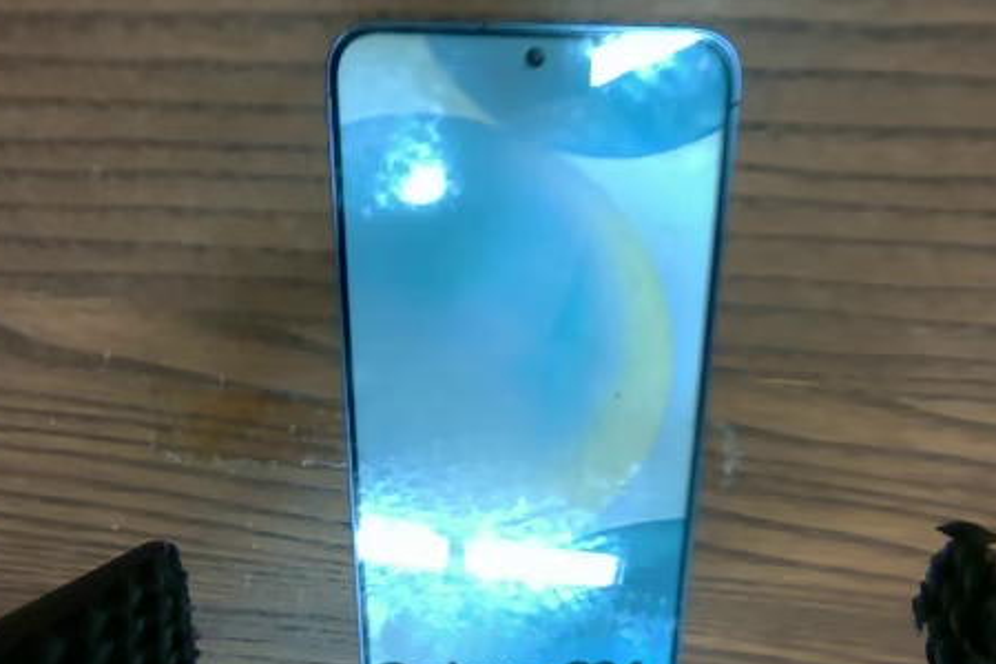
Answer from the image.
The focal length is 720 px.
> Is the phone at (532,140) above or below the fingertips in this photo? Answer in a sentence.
The phone at (532,140) appears above the fingertips in the photo.
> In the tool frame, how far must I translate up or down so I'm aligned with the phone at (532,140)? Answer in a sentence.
The TCP, moving up or down in the tool frame to center on the phone at (532,140), needs to go 4.5 cm up.
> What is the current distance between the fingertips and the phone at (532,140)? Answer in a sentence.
The distance separating the phone from the fingertips is 7.9 cm.
